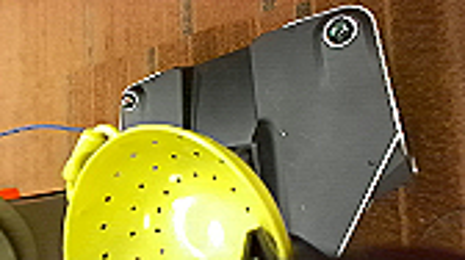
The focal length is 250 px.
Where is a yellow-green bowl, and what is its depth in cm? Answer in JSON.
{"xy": [167, 200], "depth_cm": 15.8}
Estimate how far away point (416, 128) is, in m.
0.59
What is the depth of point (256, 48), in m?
0.50
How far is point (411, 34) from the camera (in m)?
0.61
